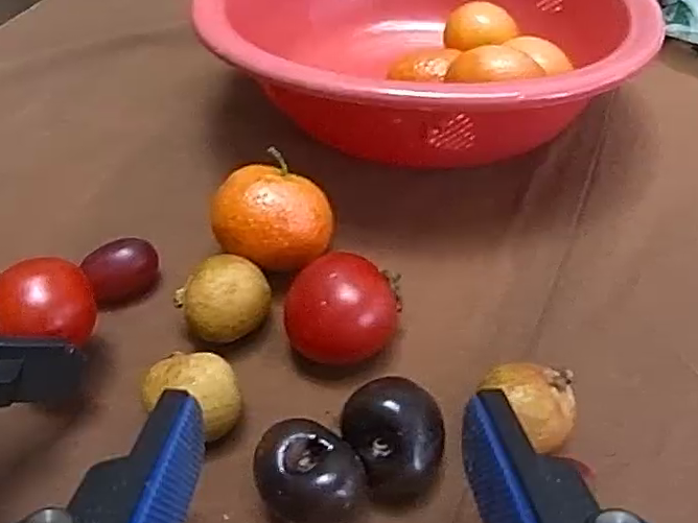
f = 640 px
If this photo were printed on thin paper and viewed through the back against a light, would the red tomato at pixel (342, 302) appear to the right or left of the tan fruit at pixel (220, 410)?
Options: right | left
left
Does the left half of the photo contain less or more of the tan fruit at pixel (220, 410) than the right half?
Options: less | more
more
